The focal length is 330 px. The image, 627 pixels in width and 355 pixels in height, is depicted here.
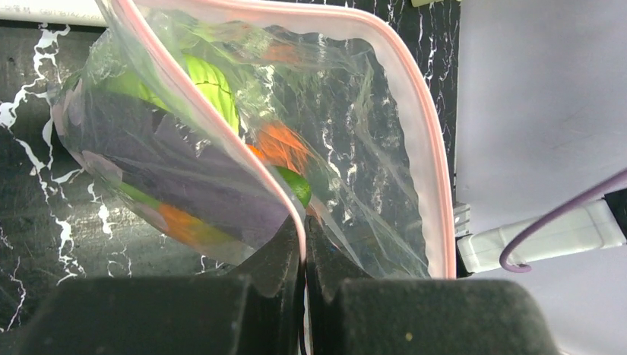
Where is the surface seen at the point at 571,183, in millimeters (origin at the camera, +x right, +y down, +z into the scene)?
(505, 12, 642)

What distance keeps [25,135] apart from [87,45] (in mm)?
96

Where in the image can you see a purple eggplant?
(182,167)

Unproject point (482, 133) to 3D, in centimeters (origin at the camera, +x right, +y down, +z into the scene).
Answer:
(38.9, -10.1, 75.6)

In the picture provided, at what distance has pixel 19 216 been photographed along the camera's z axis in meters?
0.275

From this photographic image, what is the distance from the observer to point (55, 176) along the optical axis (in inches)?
11.35

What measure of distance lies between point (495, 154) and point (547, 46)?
0.758 feet

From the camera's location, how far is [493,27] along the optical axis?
708 mm

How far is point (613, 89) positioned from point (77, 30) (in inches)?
31.25

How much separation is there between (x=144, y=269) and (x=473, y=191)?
28.64 inches

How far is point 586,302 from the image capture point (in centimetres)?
65.1

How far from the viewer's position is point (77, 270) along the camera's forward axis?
0.306 meters

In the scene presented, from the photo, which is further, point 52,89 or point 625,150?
point 625,150

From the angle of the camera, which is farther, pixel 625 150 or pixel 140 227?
pixel 625 150

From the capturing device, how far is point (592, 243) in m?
0.391

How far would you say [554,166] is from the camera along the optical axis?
2.164 ft

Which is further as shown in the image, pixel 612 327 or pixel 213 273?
pixel 612 327

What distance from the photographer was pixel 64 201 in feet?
0.966
